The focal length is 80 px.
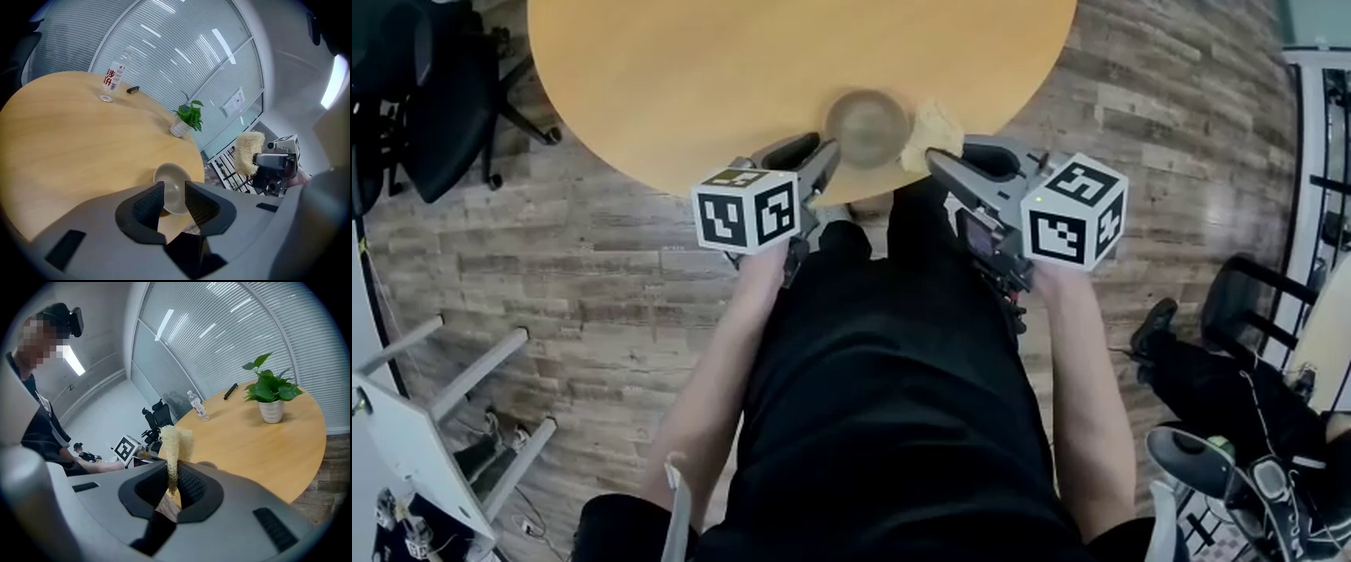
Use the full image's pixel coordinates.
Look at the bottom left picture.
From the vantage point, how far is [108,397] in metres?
2.425

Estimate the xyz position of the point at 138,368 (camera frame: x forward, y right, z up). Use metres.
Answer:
(1.818, -0.936, 1.335)

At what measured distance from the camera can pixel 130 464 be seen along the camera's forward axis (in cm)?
19.1

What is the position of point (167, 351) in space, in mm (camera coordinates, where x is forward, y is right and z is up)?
(1001, -101, 1009)

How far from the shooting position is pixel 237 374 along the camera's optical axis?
64.1 cm

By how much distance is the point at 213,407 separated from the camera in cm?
64.1

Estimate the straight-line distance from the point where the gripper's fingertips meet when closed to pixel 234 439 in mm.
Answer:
302

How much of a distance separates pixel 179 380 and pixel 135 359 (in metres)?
1.397

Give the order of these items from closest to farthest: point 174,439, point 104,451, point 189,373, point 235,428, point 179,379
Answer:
point 174,439
point 235,428
point 189,373
point 179,379
point 104,451

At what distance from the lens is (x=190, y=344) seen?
2.446 feet

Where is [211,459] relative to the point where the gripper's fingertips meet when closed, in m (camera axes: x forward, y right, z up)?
(0.184, 0.149, -0.099)

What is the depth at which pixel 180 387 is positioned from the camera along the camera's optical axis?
1362 millimetres

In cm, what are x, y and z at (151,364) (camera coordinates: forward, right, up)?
(144.7, -48.1, 112.6)

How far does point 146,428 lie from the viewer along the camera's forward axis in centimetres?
272.4

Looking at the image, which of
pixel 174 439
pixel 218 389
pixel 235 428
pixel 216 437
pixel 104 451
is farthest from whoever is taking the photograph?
pixel 104 451

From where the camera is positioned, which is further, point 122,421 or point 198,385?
point 122,421

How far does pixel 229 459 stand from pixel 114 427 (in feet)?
10.104

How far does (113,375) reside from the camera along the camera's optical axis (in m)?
2.316

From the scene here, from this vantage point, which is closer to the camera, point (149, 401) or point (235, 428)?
point (235, 428)

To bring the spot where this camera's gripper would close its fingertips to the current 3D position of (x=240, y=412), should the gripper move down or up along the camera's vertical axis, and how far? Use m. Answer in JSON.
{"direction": "up", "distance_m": 0.097}

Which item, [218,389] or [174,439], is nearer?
[174,439]

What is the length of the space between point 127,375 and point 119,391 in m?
0.664

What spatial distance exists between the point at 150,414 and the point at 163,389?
800mm

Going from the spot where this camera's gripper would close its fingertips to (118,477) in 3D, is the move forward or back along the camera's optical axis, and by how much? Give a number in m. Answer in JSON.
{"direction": "back", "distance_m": 0.056}

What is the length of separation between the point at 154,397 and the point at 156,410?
2.275ft

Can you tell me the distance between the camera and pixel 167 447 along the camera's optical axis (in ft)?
0.312

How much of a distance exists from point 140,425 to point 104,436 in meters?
1.303
